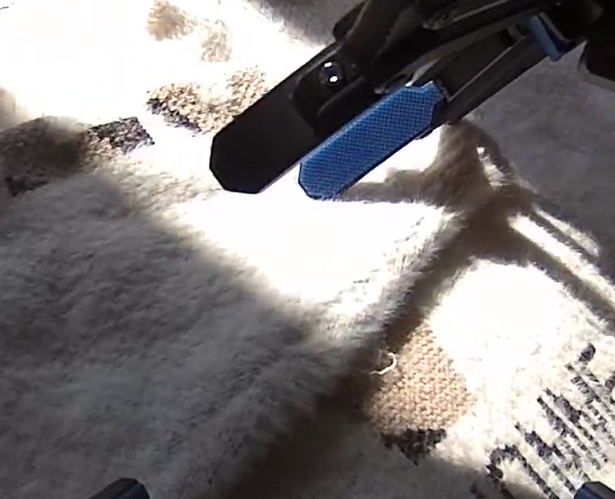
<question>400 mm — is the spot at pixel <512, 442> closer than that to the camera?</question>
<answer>yes</answer>
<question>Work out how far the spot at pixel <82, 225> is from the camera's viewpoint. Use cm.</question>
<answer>Depth: 21.4 cm.</answer>
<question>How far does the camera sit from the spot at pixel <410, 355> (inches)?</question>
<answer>It's roughly 8.2 in from the lens.</answer>
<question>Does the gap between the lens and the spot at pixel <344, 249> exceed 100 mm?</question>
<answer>yes</answer>
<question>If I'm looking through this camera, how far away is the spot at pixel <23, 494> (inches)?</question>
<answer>Approximately 6.1 in.</answer>
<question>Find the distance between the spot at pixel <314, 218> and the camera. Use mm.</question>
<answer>Roughly 235 mm from the viewpoint.</answer>
